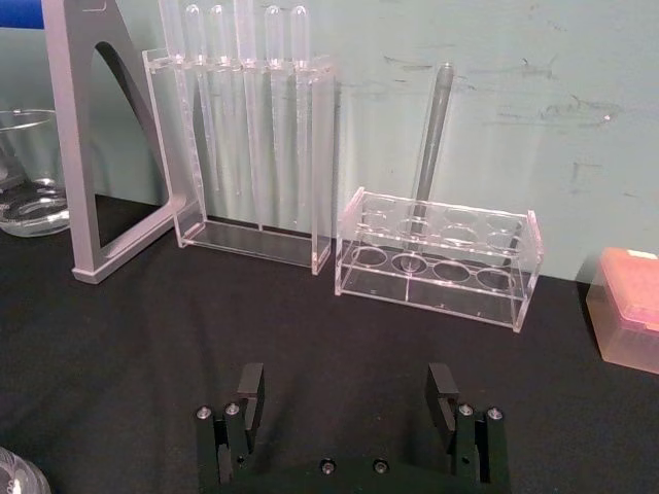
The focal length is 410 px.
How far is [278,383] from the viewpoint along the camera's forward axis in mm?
275

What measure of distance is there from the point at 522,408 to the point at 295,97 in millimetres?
314

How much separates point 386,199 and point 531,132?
0.137 metres

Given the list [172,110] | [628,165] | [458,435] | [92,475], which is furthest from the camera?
[172,110]

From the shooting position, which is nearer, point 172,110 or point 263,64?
point 263,64

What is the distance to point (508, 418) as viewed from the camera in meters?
0.256

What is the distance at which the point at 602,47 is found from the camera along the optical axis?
0.948ft

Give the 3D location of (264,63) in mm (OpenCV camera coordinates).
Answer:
(-51, -148, 326)

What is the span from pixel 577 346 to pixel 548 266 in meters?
0.095

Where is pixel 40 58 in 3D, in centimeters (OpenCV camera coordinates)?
(-32.9, -21.8, 46.2)

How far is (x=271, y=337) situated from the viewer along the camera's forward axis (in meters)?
0.312

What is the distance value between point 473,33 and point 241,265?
28.1 centimetres

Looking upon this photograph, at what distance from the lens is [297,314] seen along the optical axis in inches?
13.19

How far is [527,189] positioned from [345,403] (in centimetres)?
24.3

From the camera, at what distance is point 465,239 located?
385 mm

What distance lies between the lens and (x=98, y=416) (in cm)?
25.1

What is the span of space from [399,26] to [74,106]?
0.266 m

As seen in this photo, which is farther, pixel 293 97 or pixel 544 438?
pixel 293 97

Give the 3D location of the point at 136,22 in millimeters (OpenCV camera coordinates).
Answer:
(-189, -223, 398)

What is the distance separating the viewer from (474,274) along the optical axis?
364 millimetres

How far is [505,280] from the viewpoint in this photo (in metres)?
0.358

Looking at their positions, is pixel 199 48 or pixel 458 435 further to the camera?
pixel 199 48

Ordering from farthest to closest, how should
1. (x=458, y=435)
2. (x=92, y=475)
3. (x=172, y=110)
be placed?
1. (x=172, y=110)
2. (x=92, y=475)
3. (x=458, y=435)
